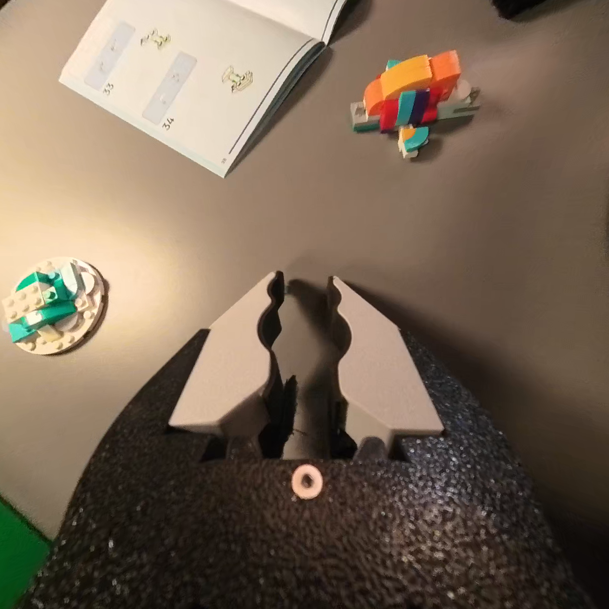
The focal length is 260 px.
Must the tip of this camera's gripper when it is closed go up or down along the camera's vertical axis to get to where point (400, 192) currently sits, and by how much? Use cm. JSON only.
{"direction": "up", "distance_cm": 5.6}

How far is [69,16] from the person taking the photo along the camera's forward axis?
0.219 metres

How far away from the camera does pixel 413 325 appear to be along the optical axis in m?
0.147

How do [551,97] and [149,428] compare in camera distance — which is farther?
[551,97]

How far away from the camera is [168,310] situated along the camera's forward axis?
0.161 meters

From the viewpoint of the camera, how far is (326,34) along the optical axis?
187 mm

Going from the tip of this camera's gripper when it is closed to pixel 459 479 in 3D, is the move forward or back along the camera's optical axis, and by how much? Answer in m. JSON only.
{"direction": "back", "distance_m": 0.098}

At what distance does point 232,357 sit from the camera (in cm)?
8.3

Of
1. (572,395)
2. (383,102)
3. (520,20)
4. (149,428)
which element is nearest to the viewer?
(149,428)

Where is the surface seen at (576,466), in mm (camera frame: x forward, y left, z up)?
(126, -135, -80)

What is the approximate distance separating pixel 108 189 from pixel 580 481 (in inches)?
12.89

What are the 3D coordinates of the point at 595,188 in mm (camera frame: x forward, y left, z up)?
(152, -173, 69)

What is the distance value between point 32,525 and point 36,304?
0.406ft

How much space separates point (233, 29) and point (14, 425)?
0.993ft

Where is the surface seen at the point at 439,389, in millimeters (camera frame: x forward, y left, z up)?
(73, -39, -24)

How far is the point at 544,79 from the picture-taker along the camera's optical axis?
0.553 feet

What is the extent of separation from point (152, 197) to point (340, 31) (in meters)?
0.186

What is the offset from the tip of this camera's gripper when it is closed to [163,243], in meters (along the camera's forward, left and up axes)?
(0.018, 0.094, 0.026)

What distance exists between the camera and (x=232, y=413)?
0.066 m

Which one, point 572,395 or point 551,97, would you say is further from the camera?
point 551,97

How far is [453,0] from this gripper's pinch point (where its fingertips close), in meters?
0.238

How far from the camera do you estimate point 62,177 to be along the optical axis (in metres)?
0.187

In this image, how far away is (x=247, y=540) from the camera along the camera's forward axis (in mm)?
42

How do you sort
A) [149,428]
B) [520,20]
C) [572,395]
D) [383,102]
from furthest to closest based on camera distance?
[520,20] > [383,102] > [572,395] > [149,428]

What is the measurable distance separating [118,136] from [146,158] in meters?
0.032

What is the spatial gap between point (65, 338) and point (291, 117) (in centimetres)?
20.7

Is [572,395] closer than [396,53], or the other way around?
[572,395]
